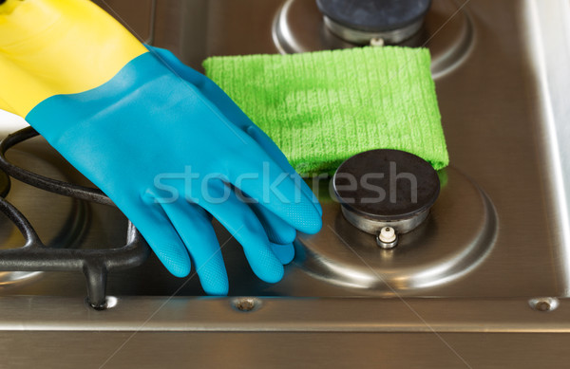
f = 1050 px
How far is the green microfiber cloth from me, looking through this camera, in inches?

29.3

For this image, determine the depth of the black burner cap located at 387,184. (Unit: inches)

26.8

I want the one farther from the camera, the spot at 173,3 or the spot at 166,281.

spot at 173,3

